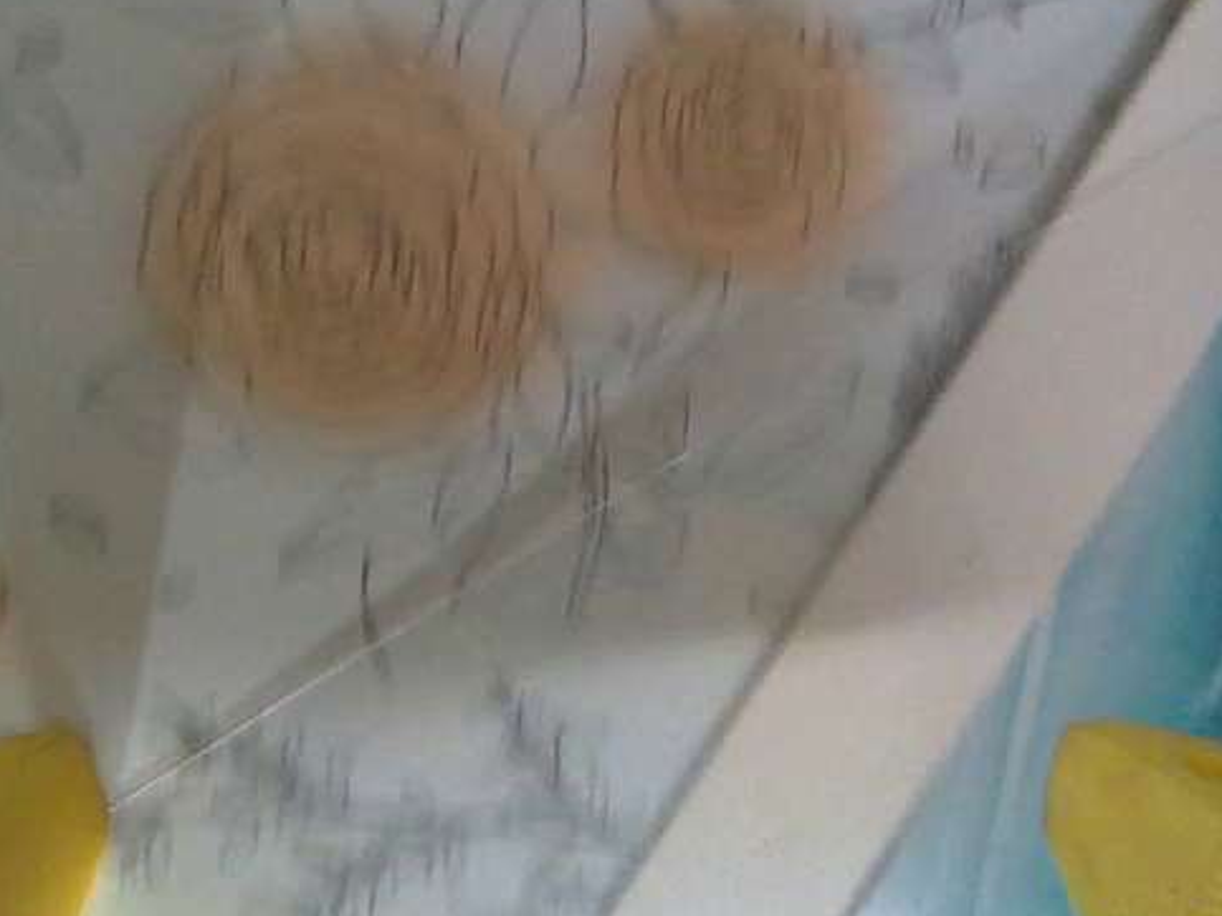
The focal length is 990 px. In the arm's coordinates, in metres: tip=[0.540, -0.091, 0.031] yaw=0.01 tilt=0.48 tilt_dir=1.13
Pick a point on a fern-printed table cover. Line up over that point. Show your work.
Fern-printed table cover: at (471, 654)
Where the gripper would land: (548, 739)
Offset right in the picture ≈ -0.008 m
Offset up in the picture ≈ 0.010 m
Picture right, in the arm's axes = (cos(yaw), sin(yaw)) = (cos(0.01), sin(0.01)) = (1.000, 0.010)
Picture up, in the arm's axes = (-sin(yaw), cos(yaw)) = (-0.010, 1.000)
Move = offset right × picture right + offset up × picture up = -0.008 × (1.000, 0.010) + 0.010 × (-0.010, 1.000) = (-0.008, 0.010) m
New position = tip + move = (0.540, -0.091) + (-0.008, 0.010) = (0.532, -0.081) m
Length of the move = √((-0.008)² + 0.010²) = 0.013 m
Lined up before moving (within 0.02 m)? 0.013 < 0.02, so yes
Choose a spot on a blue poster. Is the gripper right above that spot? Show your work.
Blue poster: at (1203, 613)
Where the gripper would land: (548, 739)
Offset right in the picture ≈ 0.081 m
Offset up in the picture ≈ 0.009 m
Picture right, in the arm's axes = (cos(yaw), sin(yaw)) = (cos(0.01), sin(0.01)) = (1.000, 0.010)
Picture up, in the arm's axes = (-sin(yaw), cos(yaw)) = (-0.010, 1.000)
Move = offset right × picture right + offset up × picture up = 0.081 × (1.000, 0.010) + 0.009 × (-0.010, 1.000) = (0.081, 0.010) m
New position = tip + move = (0.540, -0.091) + (0.081, 0.010) = (0.621, -0.081) m
Length of the move = √(0.081² + 0.010²) = 0.082 m
Lined up (within 0.02 m)? 0.082 ≥ 0.02, so no
